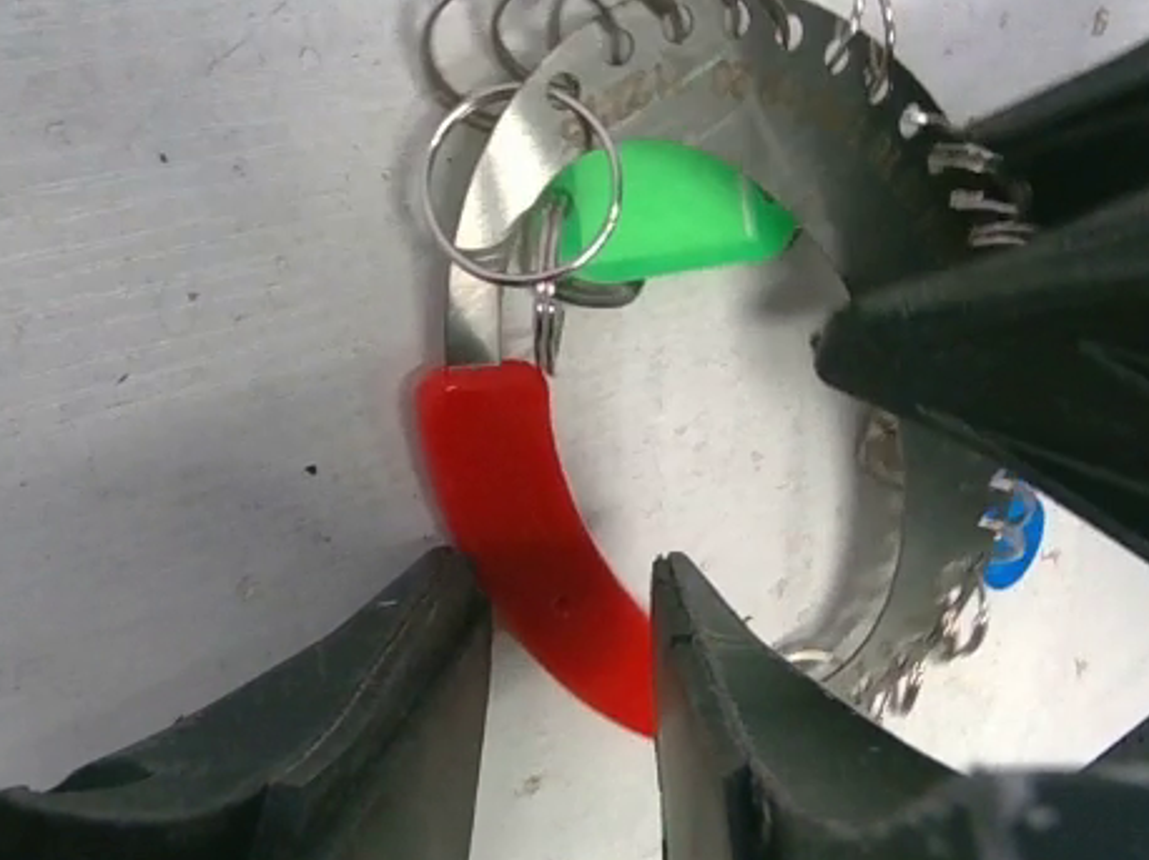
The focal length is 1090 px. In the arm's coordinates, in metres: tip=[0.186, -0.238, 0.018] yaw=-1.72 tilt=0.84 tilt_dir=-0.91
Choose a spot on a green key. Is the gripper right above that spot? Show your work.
Green key: at (701, 219)
Spot straight below the gripper: (547, 561)
Offset right in the image ≈ 0.025 m
Offset up in the image ≈ 0.046 m
Image right, in the arm's axes = (cos(yaw), sin(yaw)) = (cos(-1.72), sin(-1.72)) = (-0.149, -0.989)
Image up, in the arm's axes = (-sin(yaw), cos(yaw)) = (0.989, -0.149)
Move = offset right * image right + offset up * image up = 0.025 * (-0.149, -0.989) + 0.046 * (0.989, -0.149) = (0.042, -0.032) m
New position = tip + move = (0.186, -0.238) + (0.042, -0.032) = (0.228, -0.270) m
Length of the move = sqrt(0.042^2 + (-0.032)^2) = 0.053 m
Lined up (within 0.02 m)? 0.053 >= 0.02, so no
